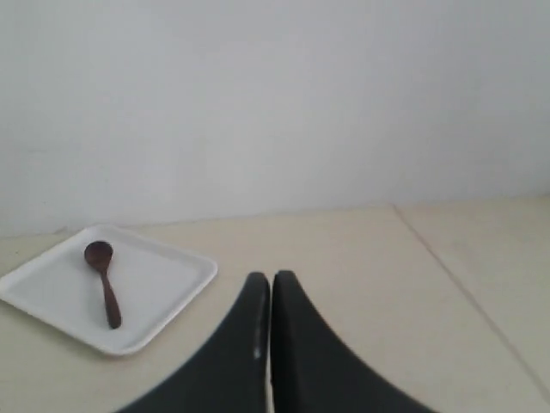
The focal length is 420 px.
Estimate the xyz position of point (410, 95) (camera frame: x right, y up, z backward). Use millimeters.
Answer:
(224, 151, -695)

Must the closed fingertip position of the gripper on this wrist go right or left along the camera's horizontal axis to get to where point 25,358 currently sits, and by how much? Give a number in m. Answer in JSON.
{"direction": "left", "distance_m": 0.278}

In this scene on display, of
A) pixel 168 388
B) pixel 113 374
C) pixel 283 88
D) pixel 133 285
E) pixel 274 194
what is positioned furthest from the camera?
pixel 274 194

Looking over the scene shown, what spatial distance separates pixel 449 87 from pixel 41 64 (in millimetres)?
619

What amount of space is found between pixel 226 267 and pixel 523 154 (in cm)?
58.3

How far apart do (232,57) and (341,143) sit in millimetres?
231

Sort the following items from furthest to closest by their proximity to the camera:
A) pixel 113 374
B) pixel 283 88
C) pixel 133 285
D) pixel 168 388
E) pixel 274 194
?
pixel 274 194
pixel 283 88
pixel 133 285
pixel 113 374
pixel 168 388

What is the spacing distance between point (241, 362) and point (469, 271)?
651mm

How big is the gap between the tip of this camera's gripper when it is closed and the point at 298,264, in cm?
54.0

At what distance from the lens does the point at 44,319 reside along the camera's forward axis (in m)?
0.53

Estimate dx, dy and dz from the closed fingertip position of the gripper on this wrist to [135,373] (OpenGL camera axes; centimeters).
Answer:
(-14.9, -17.0, -34.4)

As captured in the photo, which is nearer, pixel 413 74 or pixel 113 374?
pixel 113 374

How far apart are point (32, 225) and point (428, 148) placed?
0.69 meters

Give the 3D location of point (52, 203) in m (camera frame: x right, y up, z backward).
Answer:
(-0.357, -0.026, -0.693)

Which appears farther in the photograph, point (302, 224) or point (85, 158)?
point (302, 224)

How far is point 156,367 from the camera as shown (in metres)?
0.47

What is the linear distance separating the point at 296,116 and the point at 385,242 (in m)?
0.26

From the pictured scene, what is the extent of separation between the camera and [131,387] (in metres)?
0.45

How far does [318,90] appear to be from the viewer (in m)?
0.67

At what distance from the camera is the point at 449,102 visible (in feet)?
2.34

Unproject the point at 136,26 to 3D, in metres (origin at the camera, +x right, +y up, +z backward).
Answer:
(-0.187, 0.221, -0.585)

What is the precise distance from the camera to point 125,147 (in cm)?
66.8

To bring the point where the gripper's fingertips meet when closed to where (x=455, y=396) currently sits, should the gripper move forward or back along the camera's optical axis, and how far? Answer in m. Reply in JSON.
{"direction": "forward", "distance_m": 0.331}

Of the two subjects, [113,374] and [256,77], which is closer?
[113,374]

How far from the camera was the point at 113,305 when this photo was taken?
53.8cm

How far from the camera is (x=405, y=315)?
557mm

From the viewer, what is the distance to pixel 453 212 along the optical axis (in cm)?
80.7
